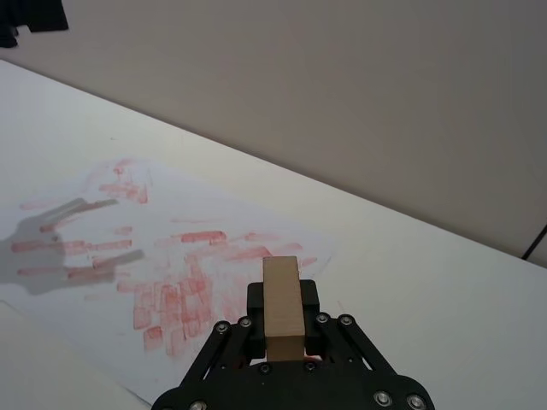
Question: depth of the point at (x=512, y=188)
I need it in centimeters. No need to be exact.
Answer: ~35 cm.

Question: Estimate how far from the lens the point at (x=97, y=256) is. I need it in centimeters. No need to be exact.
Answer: ~28 cm.

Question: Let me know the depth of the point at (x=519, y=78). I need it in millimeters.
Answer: ~307 mm.

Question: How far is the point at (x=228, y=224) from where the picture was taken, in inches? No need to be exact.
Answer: ~13 in.

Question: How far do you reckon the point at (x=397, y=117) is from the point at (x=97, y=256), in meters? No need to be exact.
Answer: ~0.33 m.

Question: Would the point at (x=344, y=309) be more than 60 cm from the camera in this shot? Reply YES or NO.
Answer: NO.

